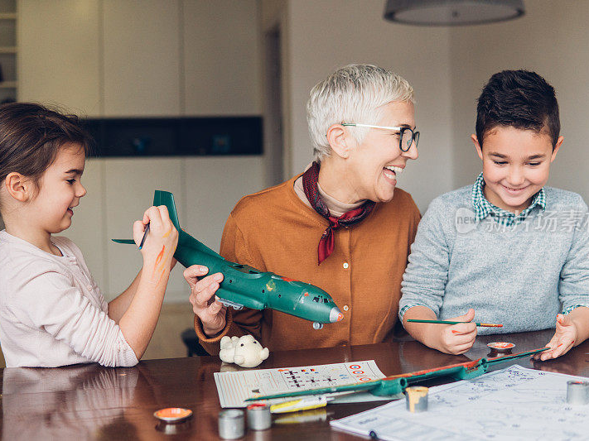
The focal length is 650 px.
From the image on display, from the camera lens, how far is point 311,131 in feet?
5.83

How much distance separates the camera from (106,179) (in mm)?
5946

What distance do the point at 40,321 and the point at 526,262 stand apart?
3.77 ft

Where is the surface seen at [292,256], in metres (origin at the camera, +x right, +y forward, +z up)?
(-0.01, 1.77, -0.10)

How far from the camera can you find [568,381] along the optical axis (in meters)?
1.06

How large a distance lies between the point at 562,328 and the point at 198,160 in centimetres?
499

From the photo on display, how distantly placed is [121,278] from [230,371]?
16.4ft

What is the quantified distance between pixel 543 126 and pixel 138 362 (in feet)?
3.50

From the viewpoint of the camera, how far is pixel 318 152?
1803mm

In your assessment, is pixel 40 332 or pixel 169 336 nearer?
pixel 40 332

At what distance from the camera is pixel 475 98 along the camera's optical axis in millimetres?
4146

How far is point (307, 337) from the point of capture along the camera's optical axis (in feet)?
5.74

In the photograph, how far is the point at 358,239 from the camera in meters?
1.80

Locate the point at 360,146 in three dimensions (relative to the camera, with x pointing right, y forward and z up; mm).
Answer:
(172, 1671, 191)

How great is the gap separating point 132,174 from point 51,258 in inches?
185

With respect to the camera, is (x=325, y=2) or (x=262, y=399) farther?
(x=325, y=2)

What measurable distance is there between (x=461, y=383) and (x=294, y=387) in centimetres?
30

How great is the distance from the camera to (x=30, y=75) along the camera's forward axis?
580 centimetres

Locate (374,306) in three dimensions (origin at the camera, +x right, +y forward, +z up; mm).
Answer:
(218, 1763, -236)

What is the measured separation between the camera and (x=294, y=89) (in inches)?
182

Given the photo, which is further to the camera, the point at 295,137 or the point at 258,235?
the point at 295,137

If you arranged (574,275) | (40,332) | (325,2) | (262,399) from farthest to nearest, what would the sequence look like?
(325,2) → (574,275) → (40,332) → (262,399)

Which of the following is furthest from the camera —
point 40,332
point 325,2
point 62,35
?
point 62,35
